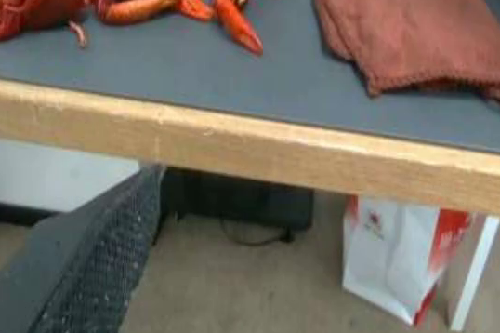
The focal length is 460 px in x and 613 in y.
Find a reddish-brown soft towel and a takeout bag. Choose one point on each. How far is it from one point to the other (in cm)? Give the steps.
Reddish-brown soft towel: at (399, 13), depth: about 31.4 cm
Takeout bag: at (401, 246), depth: about 106.9 cm
Offset across the image: about 27.0 cm
Depth offset = 106.9 - 31.4 = 75.5 cm
Distance = sqrt(offset across the image^2 + depth offset^2) = sqrt(27.0^2 + 75.5^2) = 80.2 cm
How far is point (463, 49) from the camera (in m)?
0.285
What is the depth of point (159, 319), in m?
1.122
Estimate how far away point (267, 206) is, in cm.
123.5
